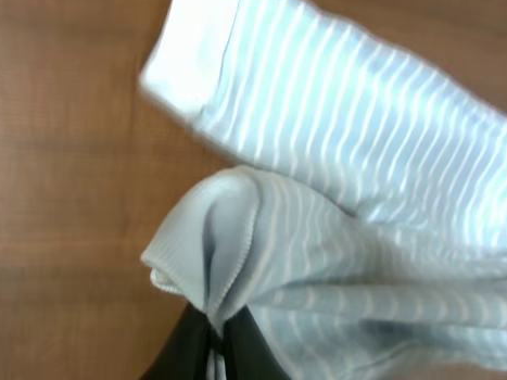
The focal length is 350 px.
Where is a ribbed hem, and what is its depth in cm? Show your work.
Pixel: (179, 79)
Edges: (162, 34), (221, 58)
Span in the image = sqrt((221 - 162)**2 + (58 - 34)**2) = 64 px
Real span ~ 3.0 cm
Distance from the camera = focal length * real span / span in the image = 350 * 3.0 / 64 = 16.4 cm
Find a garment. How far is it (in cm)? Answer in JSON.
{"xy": [379, 233], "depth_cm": 20.0}
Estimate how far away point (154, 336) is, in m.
0.165
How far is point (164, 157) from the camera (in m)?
0.168
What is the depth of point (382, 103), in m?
0.197
